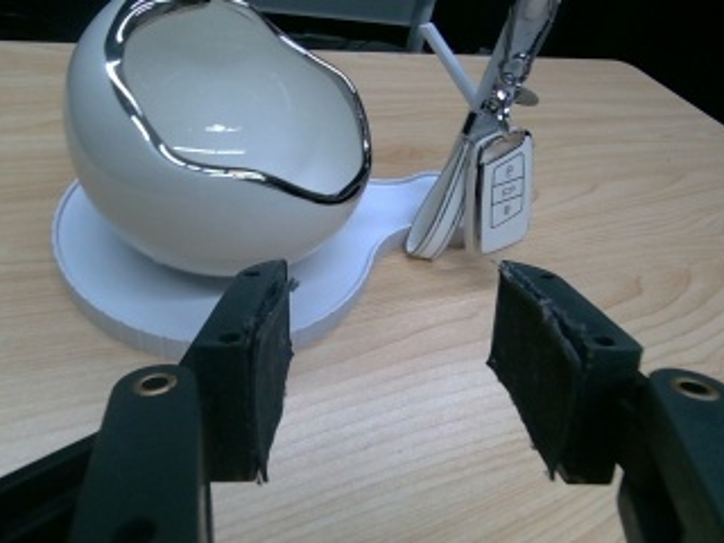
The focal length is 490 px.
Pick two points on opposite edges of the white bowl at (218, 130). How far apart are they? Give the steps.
True span: about 13.2 cm
Edges: (69, 138), (367, 138)
Span in the image = 367 - 69 = 298 px
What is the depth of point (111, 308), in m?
0.217
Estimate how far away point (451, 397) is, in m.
0.235
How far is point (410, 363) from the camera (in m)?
0.244
